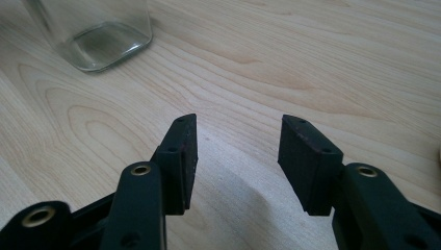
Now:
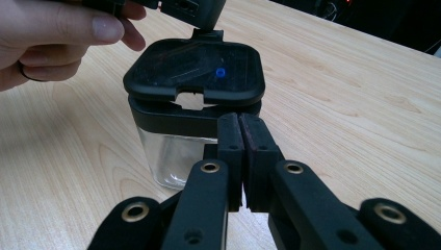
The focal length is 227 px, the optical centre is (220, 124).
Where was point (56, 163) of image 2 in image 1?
out of view
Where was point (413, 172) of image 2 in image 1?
[337, 50]
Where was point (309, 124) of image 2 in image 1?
[243, 25]
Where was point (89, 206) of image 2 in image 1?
[12, 115]
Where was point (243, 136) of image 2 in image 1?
on the gripper
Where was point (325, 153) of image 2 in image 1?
[257, 45]
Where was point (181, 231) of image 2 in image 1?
on the gripper
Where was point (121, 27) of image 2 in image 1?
out of view
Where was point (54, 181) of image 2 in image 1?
out of view
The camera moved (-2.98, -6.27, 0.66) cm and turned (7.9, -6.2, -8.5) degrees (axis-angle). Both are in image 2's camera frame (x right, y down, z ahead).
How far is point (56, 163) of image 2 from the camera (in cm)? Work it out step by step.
Same point in image 1: out of view, so can't triangulate
Estimated depth ≈ 18.6 cm
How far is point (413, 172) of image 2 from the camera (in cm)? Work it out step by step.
Same point in image 1: (337, 50)
Lens distortion: small
Corrected for the turn = (337, 50) rotated by (-7.9, 6.2, 8.5) degrees = (374, 100)
Parallax in y = 100 - 172 = -72 px
Pixels from centre = 100 - 124 = -24 px
Depth = (focal length · move down - pixels from centre · move ahead) / parallax = (227 · (-6.27) - (-24) · 0.66) / (-72) = (-1423.29 - (-15.84)) / (-72) = -1407.45 / (-72) = 19.5 cm
